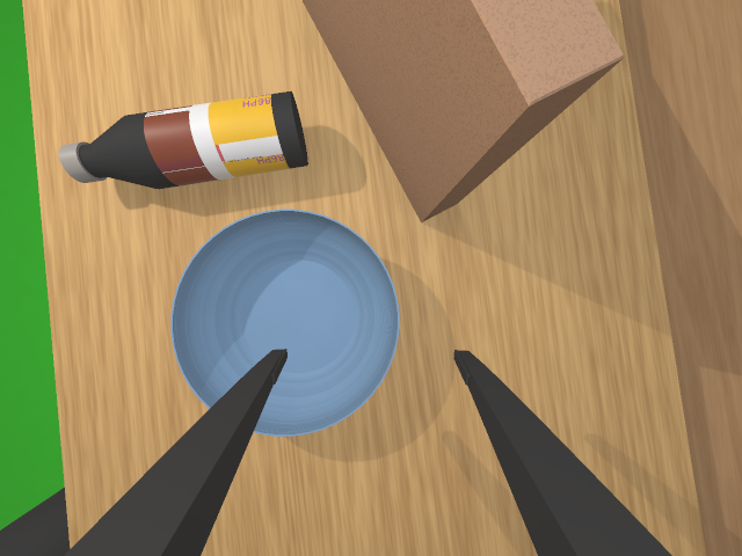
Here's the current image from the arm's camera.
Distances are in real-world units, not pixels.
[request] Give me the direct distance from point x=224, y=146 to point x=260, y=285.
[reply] 11.5 centimeters
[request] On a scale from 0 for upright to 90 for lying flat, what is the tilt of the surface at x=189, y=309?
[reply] 26°
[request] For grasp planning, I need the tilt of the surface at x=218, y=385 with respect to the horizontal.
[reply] 58°
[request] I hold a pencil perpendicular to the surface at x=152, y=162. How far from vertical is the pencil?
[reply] 43°
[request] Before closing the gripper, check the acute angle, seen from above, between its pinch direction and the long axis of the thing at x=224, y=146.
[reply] 10°
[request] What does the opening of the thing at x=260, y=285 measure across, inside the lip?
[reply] 16.7 centimeters
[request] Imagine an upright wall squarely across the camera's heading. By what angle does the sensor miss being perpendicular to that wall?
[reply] 3°
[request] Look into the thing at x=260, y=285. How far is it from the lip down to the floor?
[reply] 4.4 centimeters
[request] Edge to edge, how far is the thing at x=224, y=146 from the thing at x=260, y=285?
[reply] 4.4 centimeters
